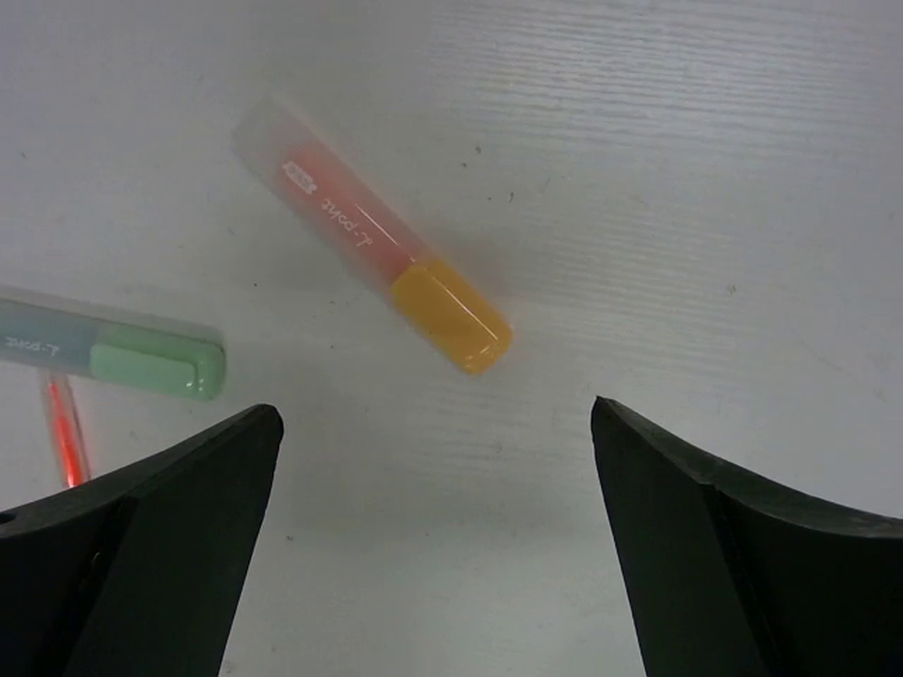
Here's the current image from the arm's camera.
**At what distance from the camera does the marker near (277, 147) appear? Round it.**
20 centimeters

**Could you tell me how far to the left or right the marker near (277, 147) is from the fingers? Round it.**
left 6 centimeters

